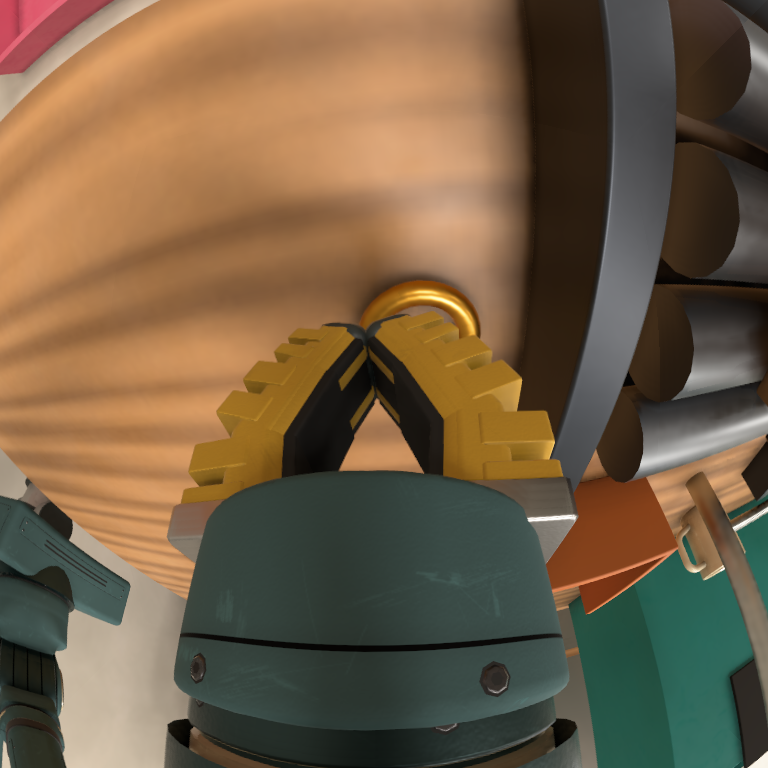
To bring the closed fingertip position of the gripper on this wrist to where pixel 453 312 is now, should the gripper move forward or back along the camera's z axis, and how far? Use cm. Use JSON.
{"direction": "forward", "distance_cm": 3.4}

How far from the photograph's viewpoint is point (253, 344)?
0.173 meters

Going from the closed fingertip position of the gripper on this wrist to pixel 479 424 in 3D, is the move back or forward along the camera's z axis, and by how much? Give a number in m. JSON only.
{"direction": "back", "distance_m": 0.046}

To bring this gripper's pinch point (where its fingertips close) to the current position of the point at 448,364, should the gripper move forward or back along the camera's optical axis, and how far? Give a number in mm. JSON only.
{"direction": "back", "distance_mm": 29}

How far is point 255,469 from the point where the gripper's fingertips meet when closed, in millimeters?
57

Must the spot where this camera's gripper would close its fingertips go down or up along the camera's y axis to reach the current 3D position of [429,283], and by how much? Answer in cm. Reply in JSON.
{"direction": "up", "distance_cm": 4.0}

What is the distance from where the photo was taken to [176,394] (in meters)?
0.194

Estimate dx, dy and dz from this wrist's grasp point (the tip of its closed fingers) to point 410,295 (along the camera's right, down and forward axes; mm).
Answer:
(15, -34, 28)

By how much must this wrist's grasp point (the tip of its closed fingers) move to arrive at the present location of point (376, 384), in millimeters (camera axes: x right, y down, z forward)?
(2, 4, 2)

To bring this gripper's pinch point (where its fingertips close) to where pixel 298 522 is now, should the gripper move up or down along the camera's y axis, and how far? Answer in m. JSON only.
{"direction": "down", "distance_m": 0.021}

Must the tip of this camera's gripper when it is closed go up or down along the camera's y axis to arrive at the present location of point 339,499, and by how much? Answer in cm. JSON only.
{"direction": "down", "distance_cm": 1.8}

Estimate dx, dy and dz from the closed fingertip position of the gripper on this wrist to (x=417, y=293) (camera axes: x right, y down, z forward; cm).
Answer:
(1.8, -3.5, 2.8)

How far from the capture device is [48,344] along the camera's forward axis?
162 mm

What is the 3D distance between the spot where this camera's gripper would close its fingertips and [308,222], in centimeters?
7.1

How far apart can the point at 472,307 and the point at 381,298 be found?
41mm

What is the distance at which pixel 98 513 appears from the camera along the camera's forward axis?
0.318 m

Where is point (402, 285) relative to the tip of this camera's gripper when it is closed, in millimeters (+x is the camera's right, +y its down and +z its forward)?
(12, -39, 29)

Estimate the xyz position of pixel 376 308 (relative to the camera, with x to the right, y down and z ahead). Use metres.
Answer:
(-0.003, -0.033, 0.151)
